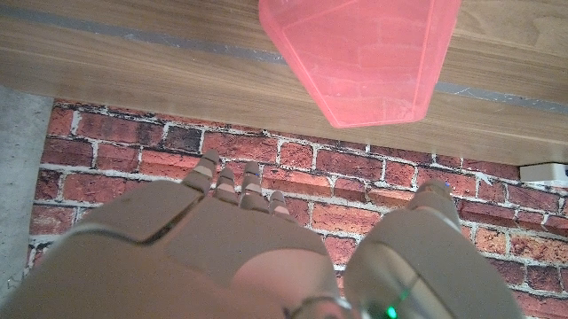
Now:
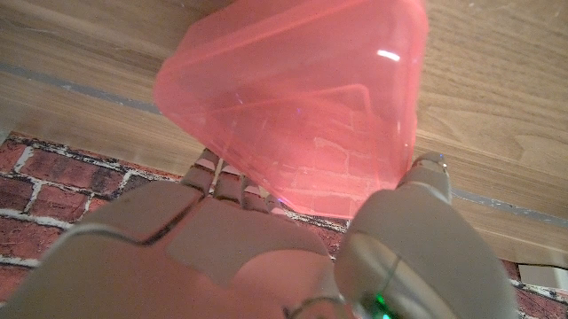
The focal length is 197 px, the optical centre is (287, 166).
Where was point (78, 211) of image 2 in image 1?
[134, 162]
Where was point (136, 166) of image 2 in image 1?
[171, 118]
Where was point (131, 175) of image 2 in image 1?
[170, 127]
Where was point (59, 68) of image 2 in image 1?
[128, 16]
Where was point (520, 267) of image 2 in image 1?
[521, 168]
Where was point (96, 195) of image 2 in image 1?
[145, 147]
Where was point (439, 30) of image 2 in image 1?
out of view
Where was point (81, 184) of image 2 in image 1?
[129, 140]
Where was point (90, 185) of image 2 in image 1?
[137, 140]
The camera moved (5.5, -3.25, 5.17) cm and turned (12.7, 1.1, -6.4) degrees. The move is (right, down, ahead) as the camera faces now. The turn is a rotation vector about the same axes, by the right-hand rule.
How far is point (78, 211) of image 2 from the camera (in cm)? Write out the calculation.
Same point in image 1: (134, 162)
Lens distortion: small
Without the rotation = (134, 162) rotated by (-12.7, -1.1, 6.4) degrees = (125, 188)
Disparity in x = 125 - 78 = 47 px
Pixels from centre = 125 - 287 = -162 px
Depth = (focal length * move right - pixels from centre * move ahead) / disparity = (197 * 5.5 - (-162) * 5.17) / 47 = (1083.5 - (-837.54)) / 47 = 1921.04 / 47 = 40.9 cm
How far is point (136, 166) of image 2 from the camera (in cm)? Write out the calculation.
Same point in image 1: (171, 118)
Lens distortion: small
Without the rotation = (171, 118) rotated by (-12.7, -1.1, 6.4) degrees = (174, 150)
Disparity in x = 174 - 136 = 38 px
Pixels from centre = 174 - 287 = -113 px
Depth = (focal length * move right - pixels from centre * move ahead) / disparity = (197 * 5.5 - (-113) * 5.17) / 38 = (1083.5 - (-584.21)) / 38 = 1667.71 / 38 = 43.9 cm
